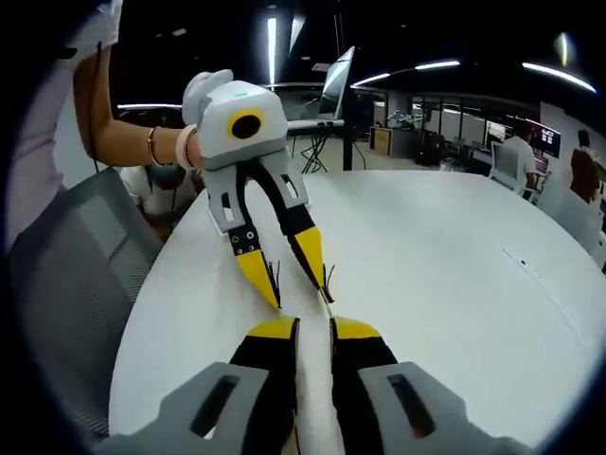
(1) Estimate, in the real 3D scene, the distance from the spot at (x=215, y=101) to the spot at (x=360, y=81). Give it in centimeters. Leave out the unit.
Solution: 614.7
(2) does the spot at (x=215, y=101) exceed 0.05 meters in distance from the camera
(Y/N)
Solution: Y.
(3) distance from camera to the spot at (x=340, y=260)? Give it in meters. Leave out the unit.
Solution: 0.244
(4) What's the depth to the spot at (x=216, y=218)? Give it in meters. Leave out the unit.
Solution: 0.152
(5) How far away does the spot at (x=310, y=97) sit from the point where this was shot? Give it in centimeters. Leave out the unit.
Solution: 472.3
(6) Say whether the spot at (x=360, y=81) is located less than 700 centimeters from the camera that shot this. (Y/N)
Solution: Y.
